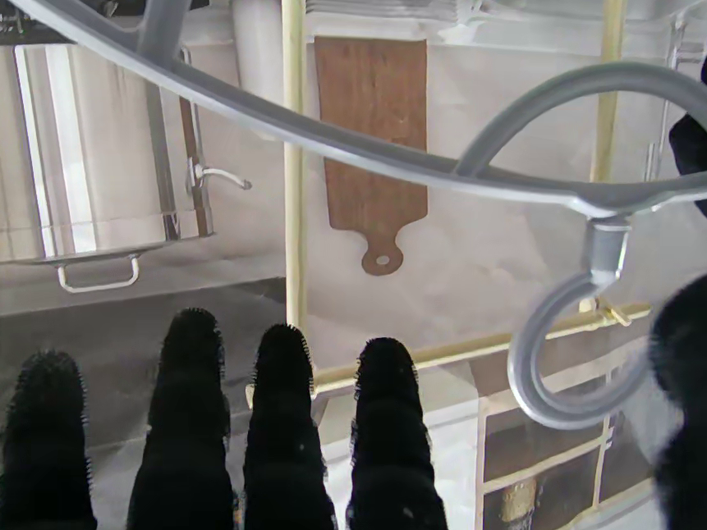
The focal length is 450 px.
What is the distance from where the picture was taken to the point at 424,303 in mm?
675

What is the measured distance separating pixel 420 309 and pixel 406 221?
13.1 centimetres

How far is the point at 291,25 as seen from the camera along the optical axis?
0.958 feet

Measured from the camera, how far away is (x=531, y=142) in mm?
742

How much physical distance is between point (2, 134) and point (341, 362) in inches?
19.36

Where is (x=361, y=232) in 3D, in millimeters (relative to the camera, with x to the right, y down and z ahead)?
(8, -43, 615)

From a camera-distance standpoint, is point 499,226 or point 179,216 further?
point 499,226

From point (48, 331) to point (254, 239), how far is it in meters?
0.26

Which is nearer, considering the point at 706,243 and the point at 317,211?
the point at 317,211

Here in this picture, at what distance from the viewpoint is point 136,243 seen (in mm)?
488

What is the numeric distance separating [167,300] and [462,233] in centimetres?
43.0

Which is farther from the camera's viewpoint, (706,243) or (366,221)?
(706,243)

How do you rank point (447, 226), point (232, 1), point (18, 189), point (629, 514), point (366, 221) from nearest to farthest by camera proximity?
point (18, 189) < point (232, 1) < point (366, 221) < point (447, 226) < point (629, 514)

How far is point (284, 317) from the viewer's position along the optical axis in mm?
572

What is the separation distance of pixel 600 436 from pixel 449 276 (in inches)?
19.22

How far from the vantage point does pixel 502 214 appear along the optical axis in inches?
28.61

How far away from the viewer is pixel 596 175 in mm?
420

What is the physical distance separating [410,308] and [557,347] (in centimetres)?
32.4

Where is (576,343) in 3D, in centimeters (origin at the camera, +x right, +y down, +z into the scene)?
(38.6, 13.9, 86.2)

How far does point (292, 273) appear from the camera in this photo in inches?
12.73

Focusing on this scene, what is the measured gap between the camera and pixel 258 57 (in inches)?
20.45

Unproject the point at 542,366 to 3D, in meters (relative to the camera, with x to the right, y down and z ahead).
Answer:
(0.312, 0.171, 0.814)

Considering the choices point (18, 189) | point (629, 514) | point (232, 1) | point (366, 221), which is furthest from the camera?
point (629, 514)
